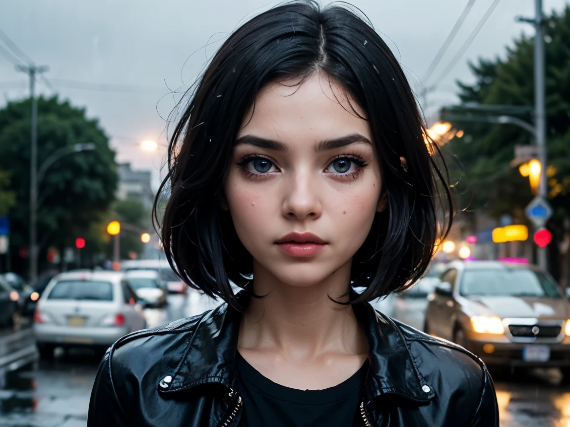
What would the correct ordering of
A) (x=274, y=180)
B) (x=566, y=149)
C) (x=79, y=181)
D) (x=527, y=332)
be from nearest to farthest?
(x=274, y=180), (x=527, y=332), (x=566, y=149), (x=79, y=181)

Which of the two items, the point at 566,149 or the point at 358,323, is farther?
the point at 566,149

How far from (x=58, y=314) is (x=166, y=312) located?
1203cm

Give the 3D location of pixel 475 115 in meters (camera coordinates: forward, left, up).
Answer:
(32.20, -8.01, 4.15)

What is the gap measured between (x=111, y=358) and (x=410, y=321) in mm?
18987

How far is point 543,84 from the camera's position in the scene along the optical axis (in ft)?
67.4

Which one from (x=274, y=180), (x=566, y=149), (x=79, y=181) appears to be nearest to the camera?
(x=274, y=180)

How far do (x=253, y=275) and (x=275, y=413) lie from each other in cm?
38

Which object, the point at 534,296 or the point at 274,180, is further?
the point at 534,296

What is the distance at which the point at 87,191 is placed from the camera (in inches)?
1671

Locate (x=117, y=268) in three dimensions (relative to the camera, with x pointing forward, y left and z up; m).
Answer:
(37.25, 8.10, -2.65)

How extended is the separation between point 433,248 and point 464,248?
186 feet

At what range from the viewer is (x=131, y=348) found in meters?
1.82

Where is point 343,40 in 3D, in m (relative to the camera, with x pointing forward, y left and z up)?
(1.77, -0.14, 0.40)

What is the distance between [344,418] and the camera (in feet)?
5.72

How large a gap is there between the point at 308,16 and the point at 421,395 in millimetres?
916

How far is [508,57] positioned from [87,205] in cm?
2462

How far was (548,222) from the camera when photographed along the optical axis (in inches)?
1114

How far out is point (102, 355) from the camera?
1398cm

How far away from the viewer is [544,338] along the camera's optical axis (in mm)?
10011

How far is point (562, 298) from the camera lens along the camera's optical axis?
11.1 m

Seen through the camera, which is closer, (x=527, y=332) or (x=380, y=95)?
(x=380, y=95)

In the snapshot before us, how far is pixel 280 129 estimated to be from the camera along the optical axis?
5.57ft
